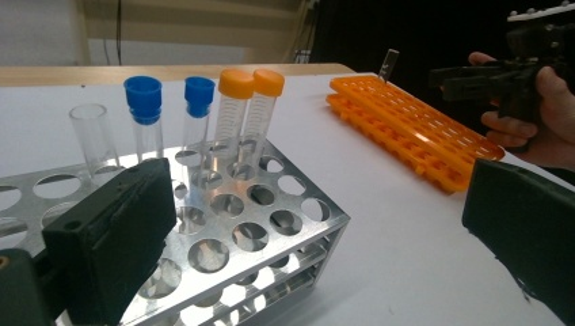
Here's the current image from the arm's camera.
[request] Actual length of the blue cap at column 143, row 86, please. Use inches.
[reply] around 0.9 in
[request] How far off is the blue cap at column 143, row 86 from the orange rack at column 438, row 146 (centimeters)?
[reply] around 33.7 cm
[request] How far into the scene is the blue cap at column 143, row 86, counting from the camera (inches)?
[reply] around 5.6 in
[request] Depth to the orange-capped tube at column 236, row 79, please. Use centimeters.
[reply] around 16.7 cm
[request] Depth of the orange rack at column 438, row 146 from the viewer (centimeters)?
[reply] around 36.0 cm
